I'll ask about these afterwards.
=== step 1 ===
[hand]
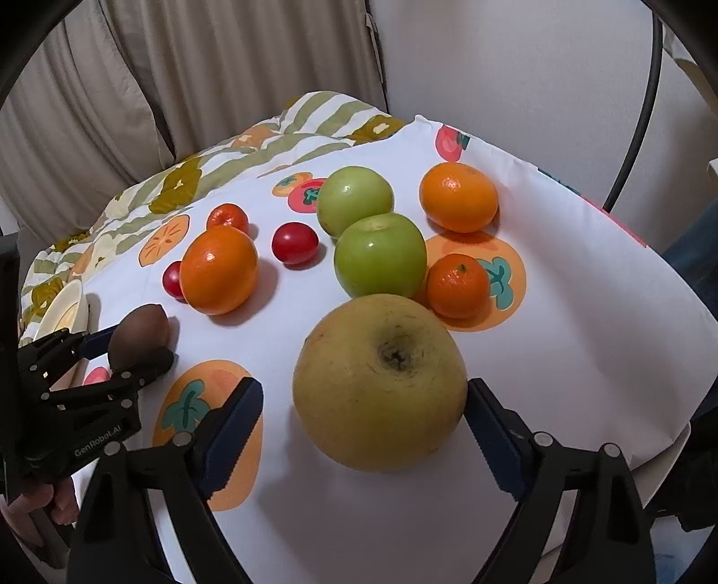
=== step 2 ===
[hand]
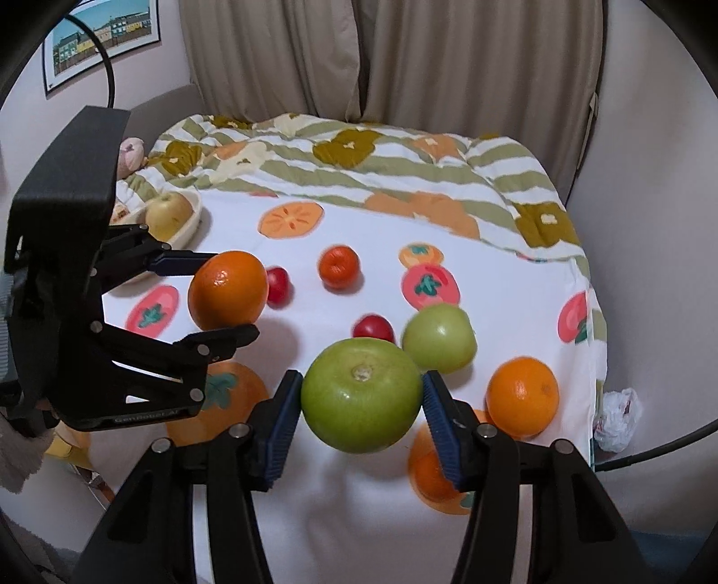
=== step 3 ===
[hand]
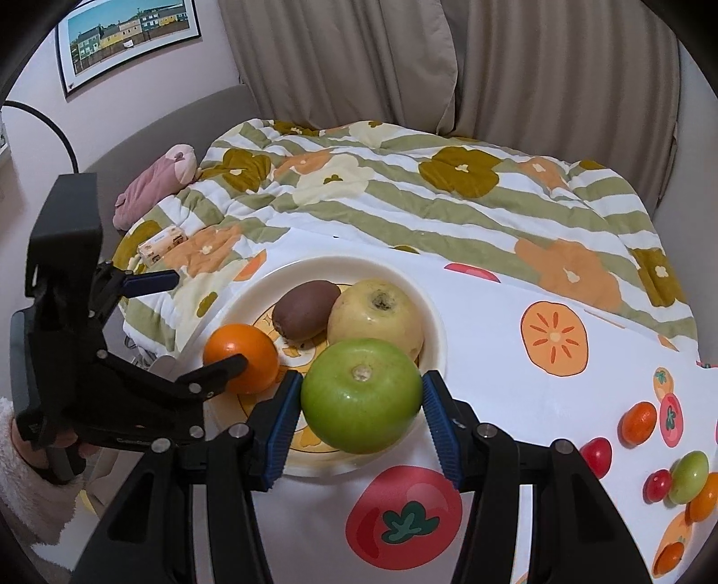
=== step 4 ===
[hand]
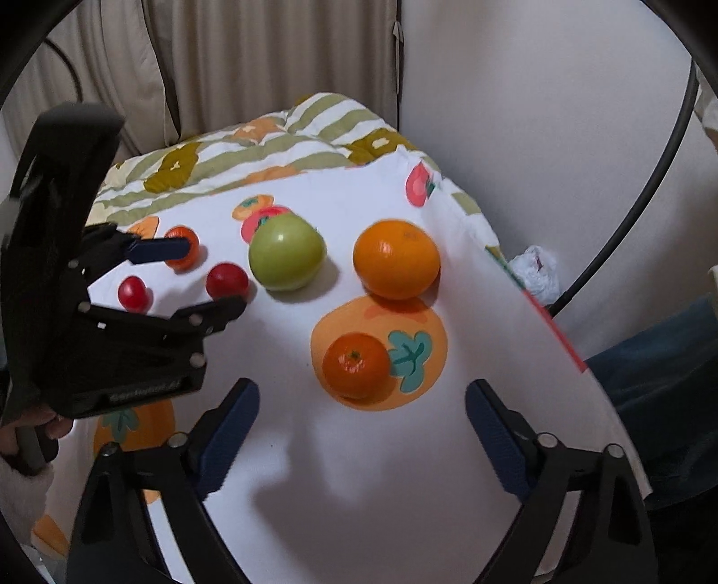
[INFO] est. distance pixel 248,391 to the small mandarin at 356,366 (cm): 6
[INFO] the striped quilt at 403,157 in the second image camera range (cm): 73
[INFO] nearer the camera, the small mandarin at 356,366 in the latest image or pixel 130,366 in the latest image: pixel 130,366 in the latest image
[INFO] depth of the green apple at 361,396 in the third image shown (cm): 10
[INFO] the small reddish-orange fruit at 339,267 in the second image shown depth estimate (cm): 24
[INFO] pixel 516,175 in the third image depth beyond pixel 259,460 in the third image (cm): 54
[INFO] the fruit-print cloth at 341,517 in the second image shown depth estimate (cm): 14
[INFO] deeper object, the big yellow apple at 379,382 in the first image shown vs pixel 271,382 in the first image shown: pixel 271,382 in the first image shown
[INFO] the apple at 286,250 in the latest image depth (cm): 17
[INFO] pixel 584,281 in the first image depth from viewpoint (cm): 12
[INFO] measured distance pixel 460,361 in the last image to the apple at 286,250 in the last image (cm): 13
